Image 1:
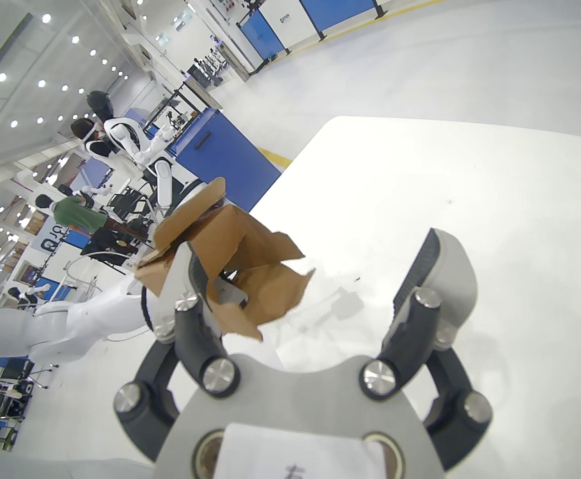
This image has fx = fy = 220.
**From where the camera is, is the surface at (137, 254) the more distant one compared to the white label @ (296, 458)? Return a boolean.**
True

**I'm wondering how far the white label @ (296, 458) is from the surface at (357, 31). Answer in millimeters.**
4204 millimetres

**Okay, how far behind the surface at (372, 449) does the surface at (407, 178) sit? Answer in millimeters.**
400 millimetres

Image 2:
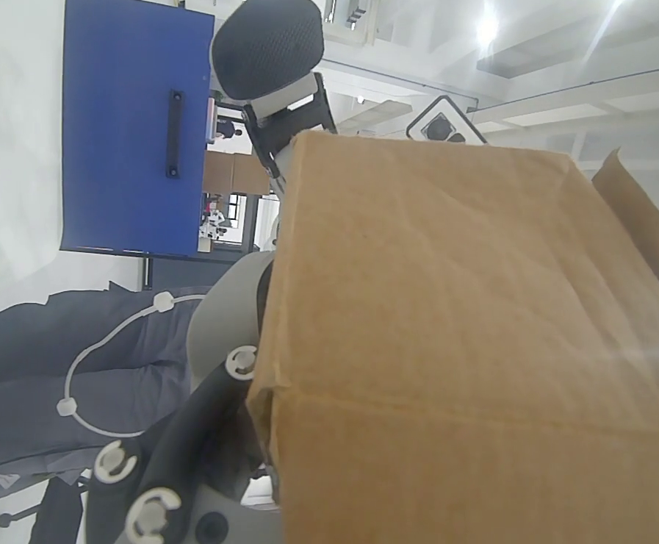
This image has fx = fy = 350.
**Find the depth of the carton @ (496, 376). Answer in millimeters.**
65 millimetres

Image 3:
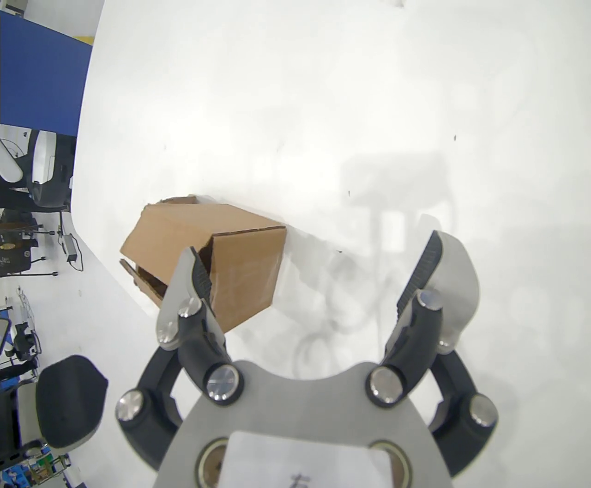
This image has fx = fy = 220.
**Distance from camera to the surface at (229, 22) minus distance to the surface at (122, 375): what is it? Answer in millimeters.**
-1634 millimetres

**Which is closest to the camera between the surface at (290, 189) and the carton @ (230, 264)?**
The carton @ (230, 264)

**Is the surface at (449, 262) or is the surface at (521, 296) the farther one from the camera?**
The surface at (521, 296)

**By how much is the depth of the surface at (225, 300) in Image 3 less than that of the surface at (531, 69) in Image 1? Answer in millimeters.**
988 millimetres

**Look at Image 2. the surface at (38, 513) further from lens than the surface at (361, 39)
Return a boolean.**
False

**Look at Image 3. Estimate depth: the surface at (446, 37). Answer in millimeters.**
137 millimetres

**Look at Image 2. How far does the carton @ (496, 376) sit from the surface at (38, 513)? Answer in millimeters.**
1455 millimetres

